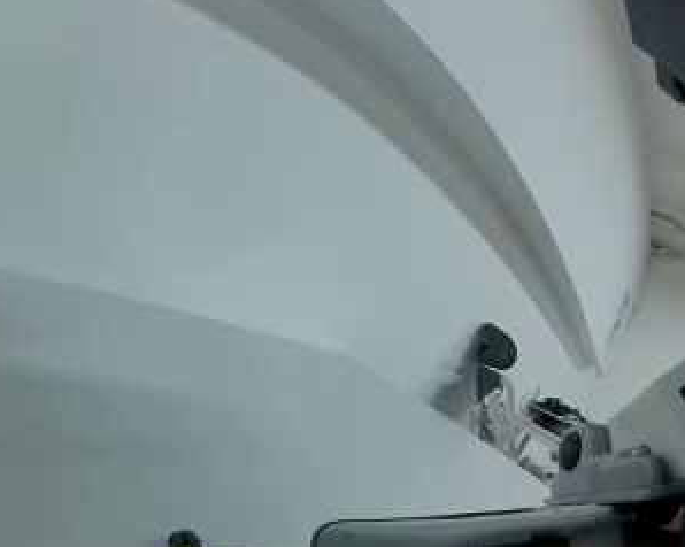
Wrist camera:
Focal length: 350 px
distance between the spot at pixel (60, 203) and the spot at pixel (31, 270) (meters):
0.131
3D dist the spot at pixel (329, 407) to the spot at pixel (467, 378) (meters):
1.187
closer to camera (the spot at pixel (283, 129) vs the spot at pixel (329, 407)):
spot at pixel (329, 407)
